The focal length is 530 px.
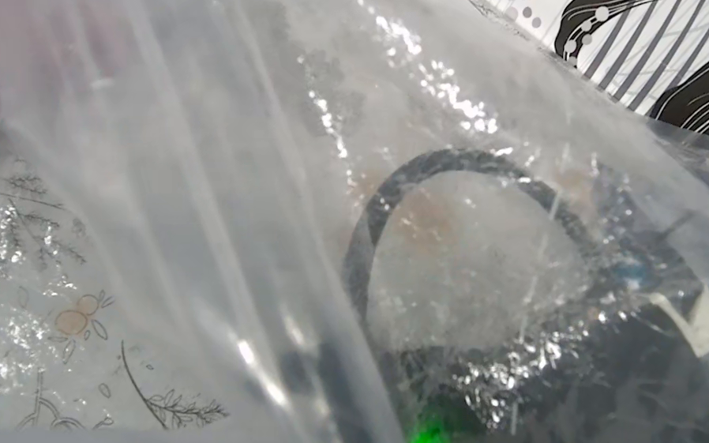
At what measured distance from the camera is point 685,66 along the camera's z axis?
45.3cm

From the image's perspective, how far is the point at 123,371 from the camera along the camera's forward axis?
0.264 m

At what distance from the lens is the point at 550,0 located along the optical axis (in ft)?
1.596

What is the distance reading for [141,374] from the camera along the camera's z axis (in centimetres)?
26.6

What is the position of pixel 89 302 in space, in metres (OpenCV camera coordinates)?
(-0.124, 0.036, 0.275)

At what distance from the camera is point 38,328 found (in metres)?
0.264

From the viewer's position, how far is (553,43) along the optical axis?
20.02 inches

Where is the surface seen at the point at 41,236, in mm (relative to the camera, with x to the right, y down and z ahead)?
(-151, 7, 285)

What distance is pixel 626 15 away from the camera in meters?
0.457

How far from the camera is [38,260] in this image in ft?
0.914

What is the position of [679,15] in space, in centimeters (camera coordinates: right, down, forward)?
(28.8, -17.0, 43.2)

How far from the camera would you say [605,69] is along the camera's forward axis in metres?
0.494
